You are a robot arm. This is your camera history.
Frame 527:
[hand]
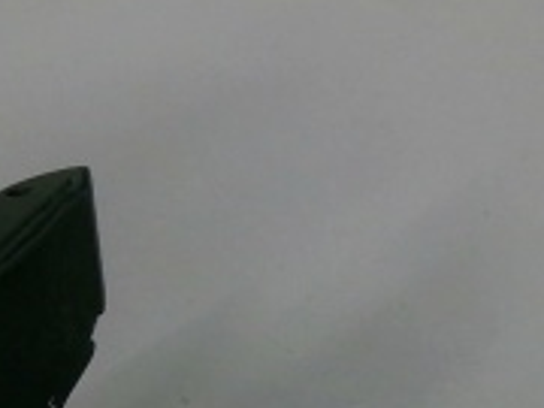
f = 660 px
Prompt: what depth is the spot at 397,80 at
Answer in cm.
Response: 17.7 centimetres.

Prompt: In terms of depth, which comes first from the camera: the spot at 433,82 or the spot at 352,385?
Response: The spot at 352,385.

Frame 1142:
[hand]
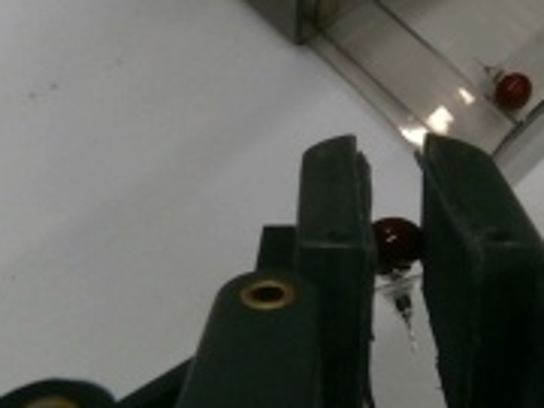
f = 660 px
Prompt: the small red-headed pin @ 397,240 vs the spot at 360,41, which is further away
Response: The spot at 360,41.

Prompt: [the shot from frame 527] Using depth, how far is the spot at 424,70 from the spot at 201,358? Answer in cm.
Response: 10.0 centimetres.

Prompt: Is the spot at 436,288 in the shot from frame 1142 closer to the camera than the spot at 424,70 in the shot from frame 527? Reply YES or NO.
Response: YES.

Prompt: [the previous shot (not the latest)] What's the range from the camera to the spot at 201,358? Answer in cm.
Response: 13.1 centimetres.

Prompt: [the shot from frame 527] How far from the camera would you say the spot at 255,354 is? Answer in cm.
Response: 13.1 centimetres.

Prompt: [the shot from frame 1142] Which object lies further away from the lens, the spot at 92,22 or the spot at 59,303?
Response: The spot at 92,22.

